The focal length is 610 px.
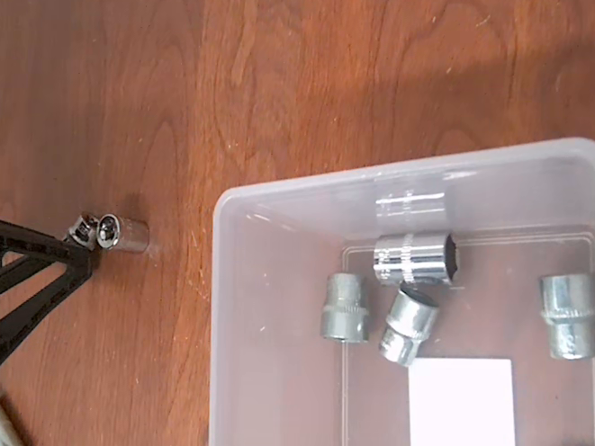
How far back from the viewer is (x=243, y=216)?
0.638 feet

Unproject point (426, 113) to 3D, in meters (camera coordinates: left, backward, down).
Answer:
(-0.046, -0.233, -0.037)

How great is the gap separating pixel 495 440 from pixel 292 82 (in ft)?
0.507

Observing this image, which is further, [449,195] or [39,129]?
[39,129]

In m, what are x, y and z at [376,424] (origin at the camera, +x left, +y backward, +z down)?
(-0.028, -0.227, 0.071)

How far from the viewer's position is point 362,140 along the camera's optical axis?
0.805 ft

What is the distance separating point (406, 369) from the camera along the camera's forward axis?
22.4 centimetres

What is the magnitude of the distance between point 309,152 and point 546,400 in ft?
0.411

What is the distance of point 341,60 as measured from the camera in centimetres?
25.5

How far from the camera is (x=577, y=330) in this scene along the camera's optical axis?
7.36 inches

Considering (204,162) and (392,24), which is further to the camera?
(204,162)

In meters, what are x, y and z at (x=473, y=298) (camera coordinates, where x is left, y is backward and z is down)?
(-0.059, -0.215, 0.025)

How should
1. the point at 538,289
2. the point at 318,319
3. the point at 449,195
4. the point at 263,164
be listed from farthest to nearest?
the point at 263,164, the point at 318,319, the point at 538,289, the point at 449,195

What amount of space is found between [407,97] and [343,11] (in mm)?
47

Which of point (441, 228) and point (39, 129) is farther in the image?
point (39, 129)

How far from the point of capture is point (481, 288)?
214 millimetres

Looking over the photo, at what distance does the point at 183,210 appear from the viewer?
0.951 ft

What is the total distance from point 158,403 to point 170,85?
0.146m

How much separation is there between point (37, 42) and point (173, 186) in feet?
0.496

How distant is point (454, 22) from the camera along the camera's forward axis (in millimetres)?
233

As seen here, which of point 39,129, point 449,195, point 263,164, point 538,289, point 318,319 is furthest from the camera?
point 39,129

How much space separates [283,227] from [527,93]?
0.092 meters

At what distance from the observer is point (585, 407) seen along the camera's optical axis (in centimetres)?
19.3
